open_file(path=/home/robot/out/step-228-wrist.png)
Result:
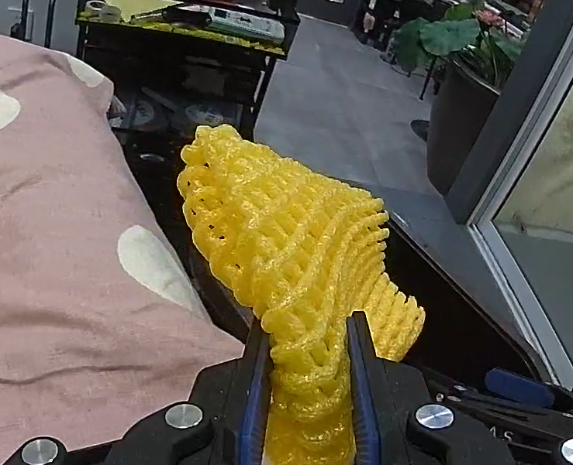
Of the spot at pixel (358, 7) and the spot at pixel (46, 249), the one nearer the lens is the spot at pixel (46, 249).
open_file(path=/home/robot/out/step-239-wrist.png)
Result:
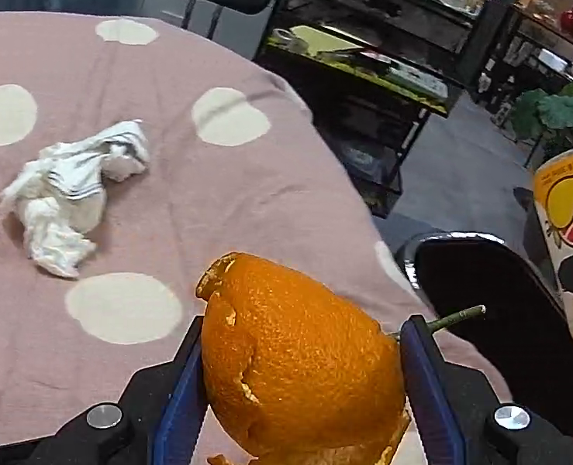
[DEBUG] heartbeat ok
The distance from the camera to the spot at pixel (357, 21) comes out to 0.77 m.
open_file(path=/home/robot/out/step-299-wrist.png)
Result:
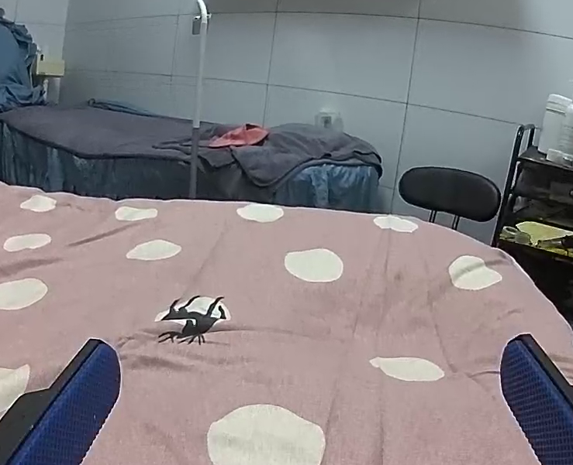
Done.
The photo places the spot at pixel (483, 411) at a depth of 0.28 m.
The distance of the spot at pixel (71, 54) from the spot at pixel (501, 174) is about 2.62 m.
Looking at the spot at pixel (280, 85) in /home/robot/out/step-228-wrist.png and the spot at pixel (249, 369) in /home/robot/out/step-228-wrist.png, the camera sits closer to the spot at pixel (249, 369) in /home/robot/out/step-228-wrist.png.
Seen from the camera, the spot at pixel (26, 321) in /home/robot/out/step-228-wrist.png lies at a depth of 0.19 m.
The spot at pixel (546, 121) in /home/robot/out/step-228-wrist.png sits 1.37 m from the camera.
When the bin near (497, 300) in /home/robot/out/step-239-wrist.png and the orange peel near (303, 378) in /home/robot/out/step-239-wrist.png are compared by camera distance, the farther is the bin.
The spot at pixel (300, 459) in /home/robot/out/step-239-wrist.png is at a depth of 0.09 m.
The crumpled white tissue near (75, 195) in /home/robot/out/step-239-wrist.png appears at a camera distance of 0.28 m.
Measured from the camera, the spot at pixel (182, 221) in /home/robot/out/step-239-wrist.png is 0.32 m away.
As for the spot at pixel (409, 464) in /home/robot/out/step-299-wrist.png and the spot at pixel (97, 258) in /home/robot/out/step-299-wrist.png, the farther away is the spot at pixel (97, 258) in /home/robot/out/step-299-wrist.png.
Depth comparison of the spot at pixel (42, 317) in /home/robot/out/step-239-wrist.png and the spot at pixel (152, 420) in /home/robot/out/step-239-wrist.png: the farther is the spot at pixel (42, 317) in /home/robot/out/step-239-wrist.png.
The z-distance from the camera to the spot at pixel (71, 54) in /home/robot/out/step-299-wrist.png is 2.68 m.
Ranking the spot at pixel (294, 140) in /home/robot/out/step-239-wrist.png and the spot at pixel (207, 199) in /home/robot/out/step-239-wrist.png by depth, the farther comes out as the spot at pixel (294, 140) in /home/robot/out/step-239-wrist.png.
